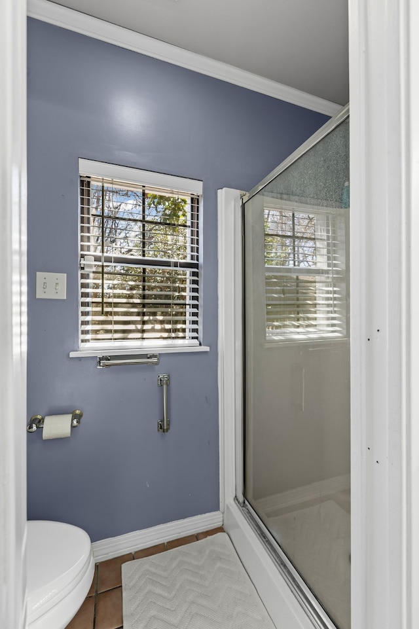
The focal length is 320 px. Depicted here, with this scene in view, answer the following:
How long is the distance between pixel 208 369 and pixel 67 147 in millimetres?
1263

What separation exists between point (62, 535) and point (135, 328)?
34.5 inches

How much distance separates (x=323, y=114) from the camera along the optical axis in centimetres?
208

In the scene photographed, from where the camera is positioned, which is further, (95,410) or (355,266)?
(95,410)

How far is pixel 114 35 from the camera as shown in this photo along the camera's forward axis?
1.51 m

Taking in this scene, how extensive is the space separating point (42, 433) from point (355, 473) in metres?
1.22

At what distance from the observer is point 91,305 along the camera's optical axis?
155 cm

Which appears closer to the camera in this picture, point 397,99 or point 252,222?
point 397,99

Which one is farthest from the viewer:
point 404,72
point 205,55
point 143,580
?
point 205,55

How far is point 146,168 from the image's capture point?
1603mm

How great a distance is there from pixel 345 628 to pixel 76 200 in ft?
6.02

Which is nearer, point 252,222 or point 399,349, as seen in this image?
point 399,349

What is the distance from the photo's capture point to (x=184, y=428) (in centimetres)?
169

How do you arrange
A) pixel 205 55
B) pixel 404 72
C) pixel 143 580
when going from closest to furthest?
pixel 404 72 < pixel 143 580 < pixel 205 55

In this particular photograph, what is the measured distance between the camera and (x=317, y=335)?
1095 mm

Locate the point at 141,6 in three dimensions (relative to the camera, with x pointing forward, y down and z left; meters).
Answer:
(1.41, -1.35, 0.30)

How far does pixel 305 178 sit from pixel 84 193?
40.3 inches

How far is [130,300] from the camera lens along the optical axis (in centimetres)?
162

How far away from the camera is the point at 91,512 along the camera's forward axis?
1.49 m

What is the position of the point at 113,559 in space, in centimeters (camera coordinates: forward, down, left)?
(151, 115, 45)

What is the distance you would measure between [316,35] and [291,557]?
232 centimetres

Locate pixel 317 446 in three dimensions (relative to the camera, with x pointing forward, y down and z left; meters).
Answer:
(1.09, 0.45, -0.37)

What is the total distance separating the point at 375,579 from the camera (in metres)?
0.67
